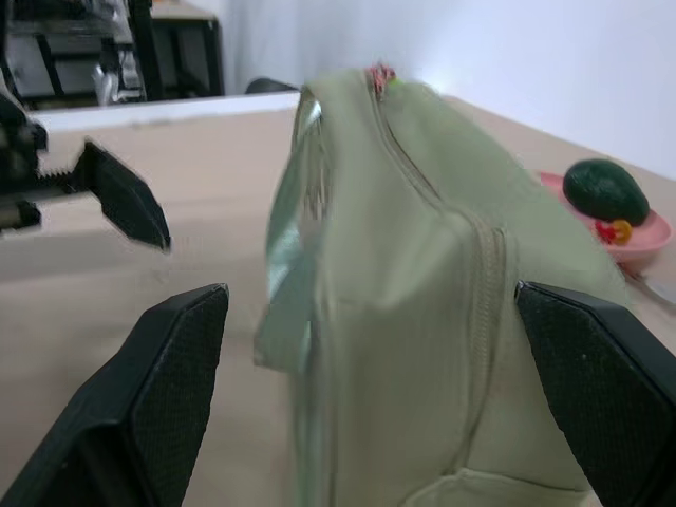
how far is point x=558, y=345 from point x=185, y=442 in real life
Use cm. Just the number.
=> 7.4
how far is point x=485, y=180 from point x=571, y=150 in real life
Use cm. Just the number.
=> 62.1
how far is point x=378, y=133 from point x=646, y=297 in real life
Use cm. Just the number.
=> 29.5
